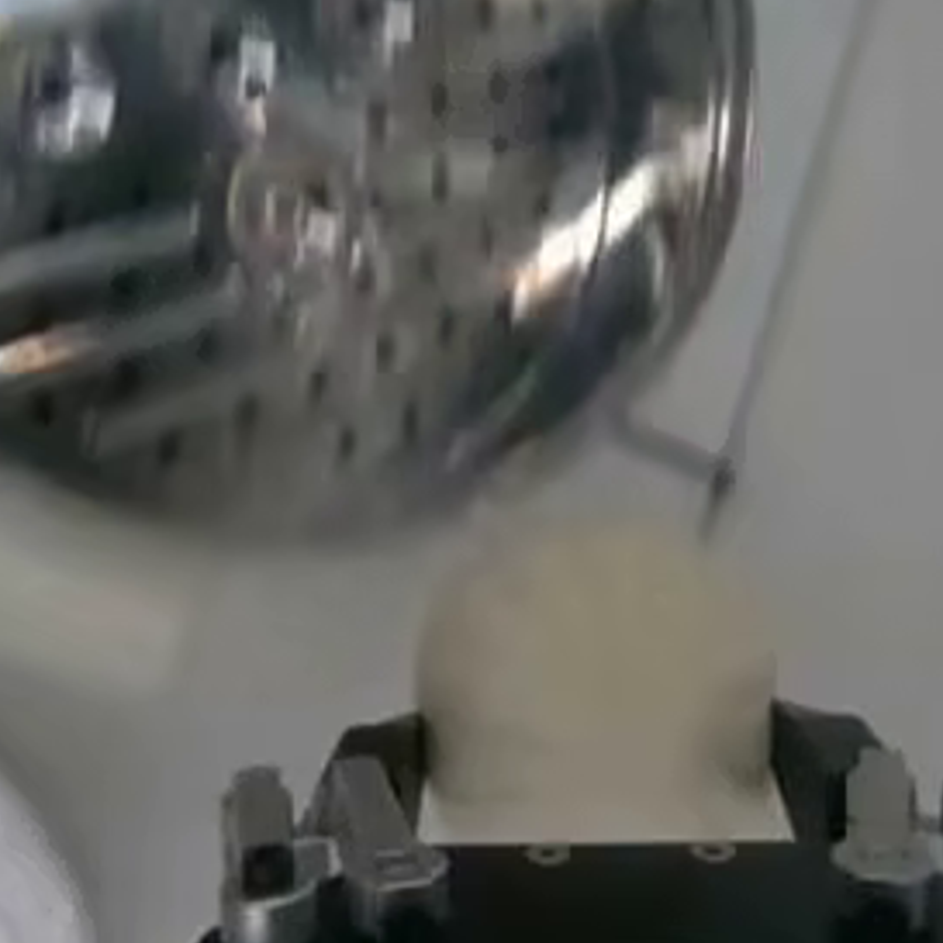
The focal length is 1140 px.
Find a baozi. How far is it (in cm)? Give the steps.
Position in the image: (588, 675)
Edge pixels: (416, 680), (772, 680)
Size in the image = 772 - 416 = 356 px
Actual size ~ 7.3 cm
Distance = focal length * actual size / size in the image = 1140 * 7.3 / 356 = 23.4 cm
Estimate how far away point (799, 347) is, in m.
0.60
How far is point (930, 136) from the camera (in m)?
0.58
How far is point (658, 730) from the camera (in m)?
0.23
